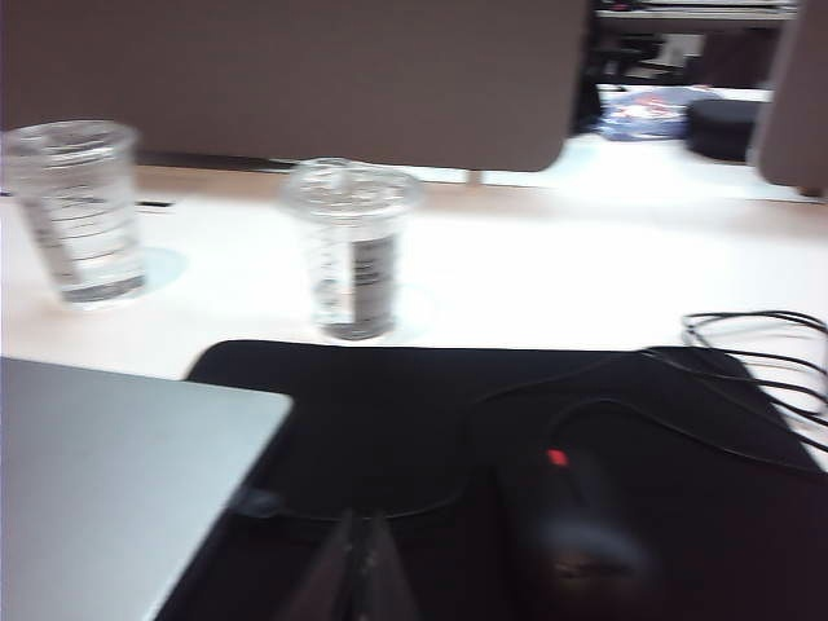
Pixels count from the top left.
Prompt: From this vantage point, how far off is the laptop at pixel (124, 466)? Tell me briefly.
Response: Its depth is about 27.4 centimetres.

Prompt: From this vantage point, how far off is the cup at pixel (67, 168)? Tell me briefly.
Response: Its depth is about 38.8 centimetres.

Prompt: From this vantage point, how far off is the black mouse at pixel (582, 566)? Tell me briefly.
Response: Its depth is about 22.1 centimetres.

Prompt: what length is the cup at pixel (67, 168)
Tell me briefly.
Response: 13.3 centimetres, roughly.

